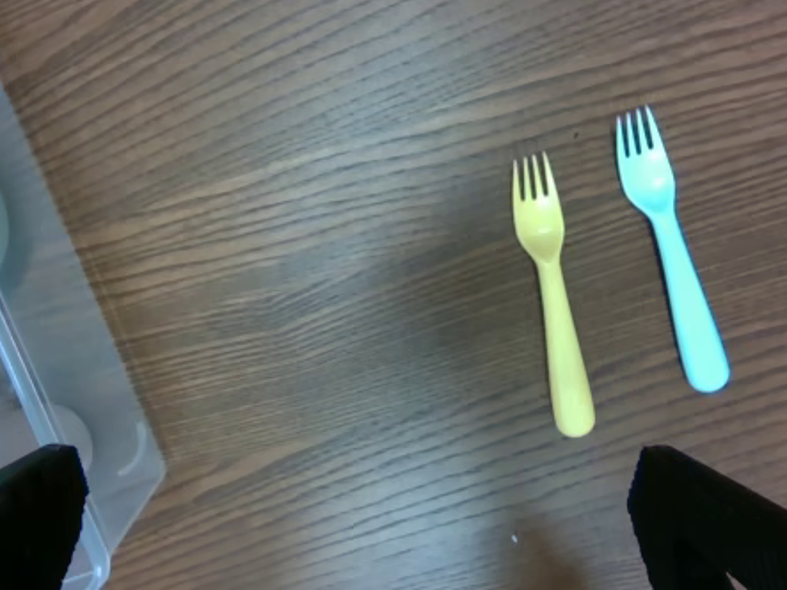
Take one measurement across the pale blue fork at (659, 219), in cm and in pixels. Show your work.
True span ≈ 15.8 cm
Endpoints: (628, 112), (710, 392)
Span in the image = √((710 − 628)² + (392 − 112)²) = 292 px
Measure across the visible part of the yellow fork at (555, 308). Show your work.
True span ≈ 15.8 cm
Endpoints: (526, 158), (581, 435)
Span in the image = √((581 − 526)² + (435 − 158)²) = 282 px
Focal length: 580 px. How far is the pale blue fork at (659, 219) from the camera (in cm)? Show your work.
Distance from the camera = focal length × true span / span in the image = 580 × 15.8 / 292 = 31.4 cm
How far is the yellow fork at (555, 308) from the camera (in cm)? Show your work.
Distance from the camera = focal length × true span / span in the image = 580 × 15.8 / 282 = 32.5 cm
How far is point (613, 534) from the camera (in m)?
0.338
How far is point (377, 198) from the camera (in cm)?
32.5
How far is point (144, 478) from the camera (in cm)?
33.9
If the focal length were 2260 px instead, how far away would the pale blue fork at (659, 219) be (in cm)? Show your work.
Distance from the camera = focal length × true span / span in the image = 2260 × 15.8 / 292 = 122.3 cm
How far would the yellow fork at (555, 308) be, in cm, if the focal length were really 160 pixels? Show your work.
Distance from the camera = focal length × true span / span in the image = 160 × 15.8 / 282 = 9.0 cm
